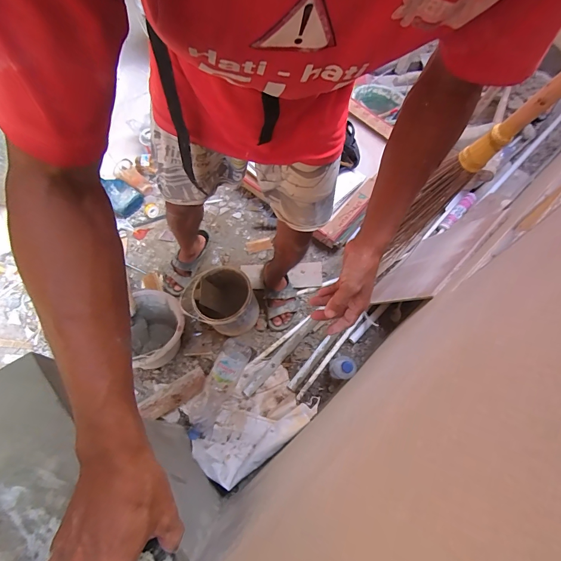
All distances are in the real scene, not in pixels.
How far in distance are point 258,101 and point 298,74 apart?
0.459 feet

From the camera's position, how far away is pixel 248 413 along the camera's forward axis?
100.3 centimetres

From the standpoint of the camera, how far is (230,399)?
3.320ft

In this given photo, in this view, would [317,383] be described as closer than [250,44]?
No

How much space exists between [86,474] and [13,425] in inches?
6.18

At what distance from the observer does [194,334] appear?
110.4cm

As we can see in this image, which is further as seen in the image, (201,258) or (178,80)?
(201,258)

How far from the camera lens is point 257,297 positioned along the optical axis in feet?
3.777

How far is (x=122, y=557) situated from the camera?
24.5cm

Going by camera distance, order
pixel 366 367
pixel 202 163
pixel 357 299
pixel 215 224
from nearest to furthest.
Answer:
pixel 357 299 → pixel 202 163 → pixel 366 367 → pixel 215 224

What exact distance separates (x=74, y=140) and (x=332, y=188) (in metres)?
0.518

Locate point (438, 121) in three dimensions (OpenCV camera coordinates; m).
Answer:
(0.190, -0.192, 0.403)

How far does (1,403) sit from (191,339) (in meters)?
0.728

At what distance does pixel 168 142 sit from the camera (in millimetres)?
602

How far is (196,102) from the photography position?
0.514m

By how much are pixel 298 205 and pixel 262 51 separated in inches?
15.53

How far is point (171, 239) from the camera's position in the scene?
1.257m

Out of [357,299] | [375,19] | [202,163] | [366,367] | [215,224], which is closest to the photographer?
[375,19]

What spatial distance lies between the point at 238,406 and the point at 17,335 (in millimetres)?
808

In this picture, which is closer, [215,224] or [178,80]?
[178,80]

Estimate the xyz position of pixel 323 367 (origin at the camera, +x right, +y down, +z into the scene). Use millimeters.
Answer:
(136, 276, 1064)

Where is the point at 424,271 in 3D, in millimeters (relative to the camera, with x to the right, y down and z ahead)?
(408, -25, 947)

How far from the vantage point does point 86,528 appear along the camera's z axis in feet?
0.821
